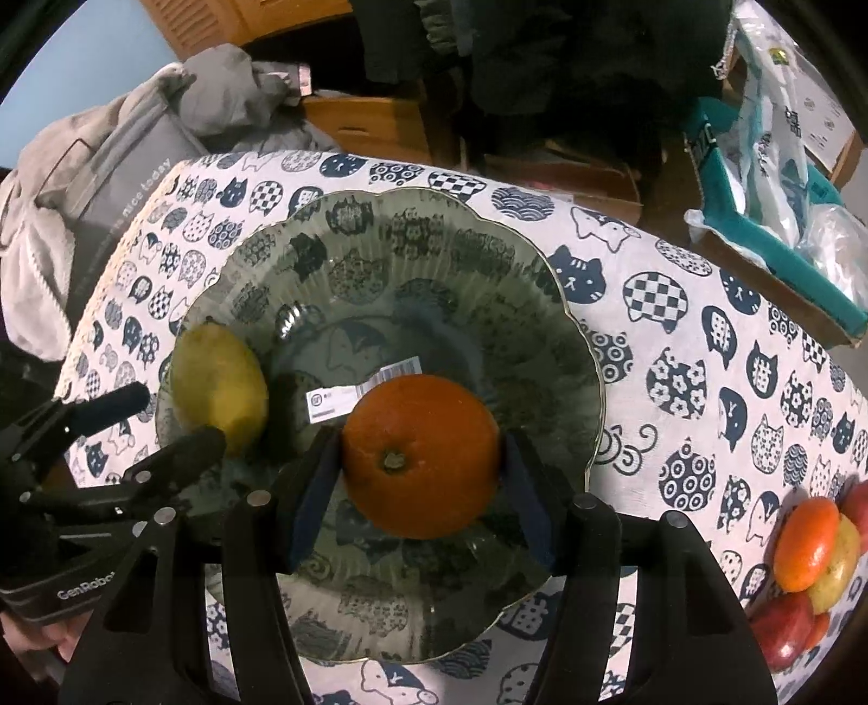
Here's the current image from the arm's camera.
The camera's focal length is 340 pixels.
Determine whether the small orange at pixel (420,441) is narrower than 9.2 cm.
yes

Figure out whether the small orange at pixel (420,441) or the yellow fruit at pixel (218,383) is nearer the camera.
The small orange, it seems.

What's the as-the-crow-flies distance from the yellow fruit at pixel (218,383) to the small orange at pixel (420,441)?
I'd say 11.5 cm.

